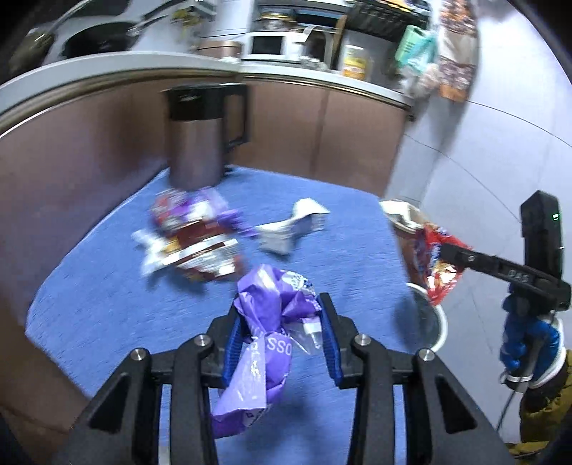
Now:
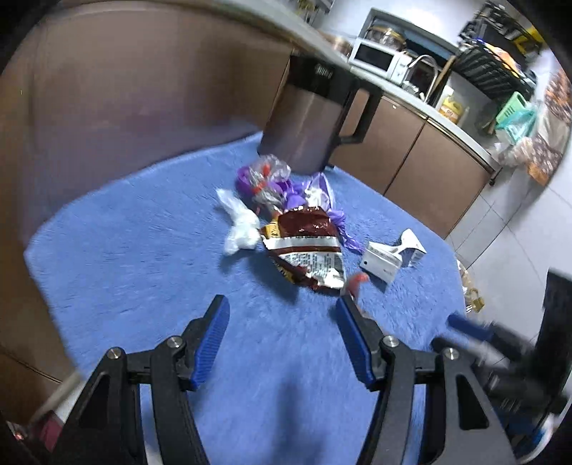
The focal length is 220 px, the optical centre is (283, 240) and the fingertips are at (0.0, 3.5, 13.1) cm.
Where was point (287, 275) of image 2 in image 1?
[194, 277]
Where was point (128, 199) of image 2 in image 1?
[80, 263]
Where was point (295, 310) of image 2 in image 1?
[206, 300]
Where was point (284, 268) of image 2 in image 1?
[191, 272]
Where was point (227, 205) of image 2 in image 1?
[141, 242]
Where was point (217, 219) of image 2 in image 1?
[140, 254]
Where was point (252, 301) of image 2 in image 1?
[173, 304]
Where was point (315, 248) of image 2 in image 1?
[207, 249]
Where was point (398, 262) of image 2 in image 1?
[289, 232]
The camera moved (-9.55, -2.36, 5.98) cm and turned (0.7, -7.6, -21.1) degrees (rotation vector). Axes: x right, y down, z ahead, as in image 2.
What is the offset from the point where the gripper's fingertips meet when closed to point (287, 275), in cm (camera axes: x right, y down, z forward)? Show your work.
Match in image 1: (194, 277)
Lens distortion: too large to triangulate
Estimated depth ≈ 22.7 cm
Right of the camera = (x - centre x) · depth / focal length = (287 - 283) · 22.7 / 220 = 0.4 cm
Down from the camera = (y - centre y) · depth / focal length = (275 - 240) · 22.7 / 220 = 3.6 cm
From the fingertips = (right, down, depth) - fingertips = (0.4, 3.6, 22.7) - (0.0, 3.5, 13.1) = (0.4, 0.1, 9.6) cm
Between the fingers? no
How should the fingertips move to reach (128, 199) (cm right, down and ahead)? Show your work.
Match in image 1: (80, 263)
Lens distortion: too large to triangulate
Estimated depth ≈ 23.4 cm
Right of the camera ≈ -20.5 cm
Down from the camera ≈ -5.4 cm
From the fingertips = (right, down, depth) - fingertips = (-20.5, -5.4, 23.4) - (0.0, 3.5, 13.1) = (-20.5, -8.9, 10.3) cm
Between the fingers? no
